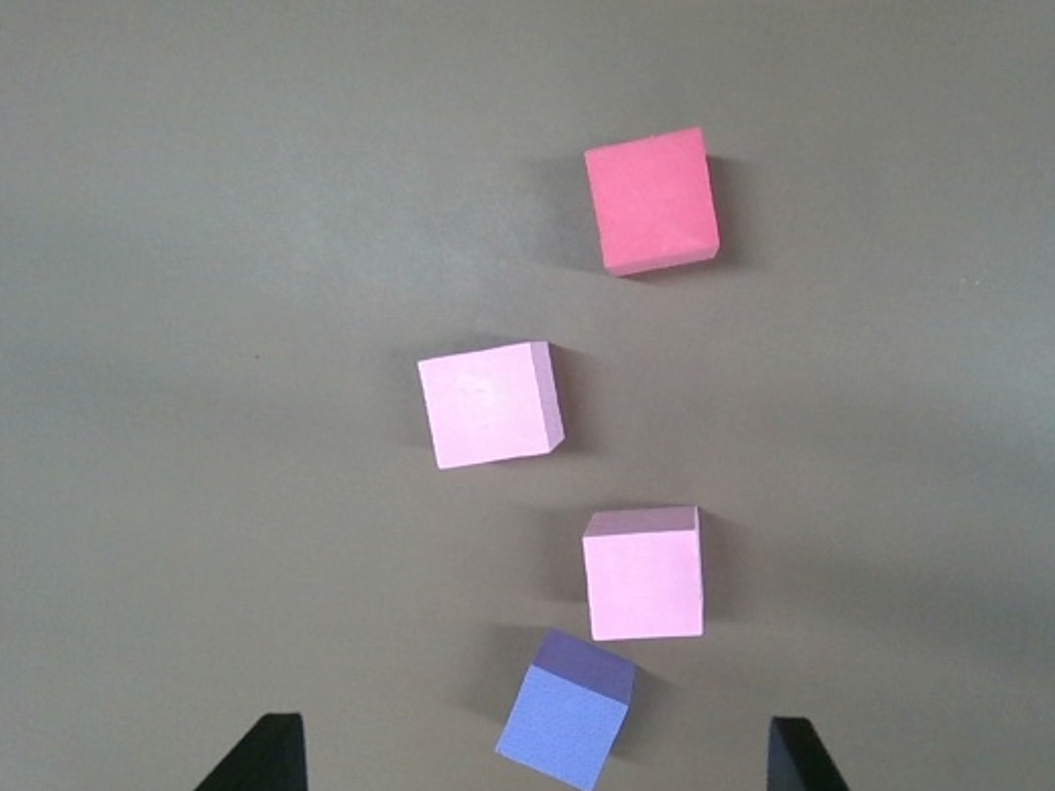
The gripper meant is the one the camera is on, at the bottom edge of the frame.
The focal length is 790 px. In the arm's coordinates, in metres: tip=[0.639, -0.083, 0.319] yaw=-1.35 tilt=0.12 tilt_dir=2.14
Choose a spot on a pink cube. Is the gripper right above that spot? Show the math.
Pink cube: at (641, 552)
Going straight down, the gripper lands at: (628, 497)
Offset right in the picture ≈ 0.010 m
Offset up in the picture ≈ -0.019 m
Picture right, in the arm's axes = (cos(yaw), sin(yaw)) = (cos(-1.35), sin(-1.35)) = (0.219, -0.976)
Picture up, in the arm's axes = (-sin(yaw), cos(yaw)) = (0.976, 0.219)
Move = offset right * picture right + offset up * picture up = 0.010 * (0.219, -0.976) + (-0.019) * (0.976, 0.219) = (-0.016, -0.014) m
Target = tip + move = (0.639, -0.083) + (-0.016, -0.014) = (0.623, -0.097) m
Distance to move = sqrt((-0.016)^2 + (-0.014)^2) = 0.021 m
Lined up (within 0.02 m)? 0.021 >= 0.02, so no
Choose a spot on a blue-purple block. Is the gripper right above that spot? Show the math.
Blue-purple block: at (576, 690)
Going straight down, the gripper lands at: (628, 497)
Offset right in the picture ≈ -0.028 m
Offset up in the picture ≈ -0.100 m
Picture right, in the arm's axes = (cos(yaw), sin(yaw)) = (cos(-1.35), sin(-1.35)) = (0.219, -0.976)
Picture up, in the arm's axes = (-sin(yaw), cos(yaw)) = (0.976, 0.219)
Move = offset right * picture right + offset up * picture up = -0.028 * (0.219, -0.976) + (-0.100) * (0.976, 0.219) = (-0.104, 0.005) m
Target = tip + move = (0.639, -0.083) + (-0.104, 0.005) = (0.535, -0.078) m
Distance to move = sqrt((-0.104)^2 + 0.005^2) = 0.104 m
Lined up (within 0.02 m)? 0.104 >= 0.02, so no
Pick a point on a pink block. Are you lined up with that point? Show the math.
Pink block: at (653, 202)
Going straight down, the gripper lands at: (628, 497)
Offset right in the picture ≈ 0.018 m
Offset up in the picture ≈ 0.163 m
Picture right, in the arm's axes = (cos(yaw), sin(yaw)) = (cos(-1.35), sin(-1.35)) = (0.219, -0.976)
Picture up, in the arm's axes = (-sin(yaw), cos(yaw)) = (0.976, 0.219)
Move = offset right * picture right + offset up * picture up = 0.018 * (0.219, -0.976) + 0.163 * (0.976, 0.219) = (0.163, 0.018) m
Target = tip + move = (0.639, -0.083) + (0.163, 0.018) = (0.802, -0.065) m
Distance to move = sqrt(0.163^2 + 0.018^2) = 0.164 m
Lined up (within 0.02 m)? 0.164 >= 0.02, so no
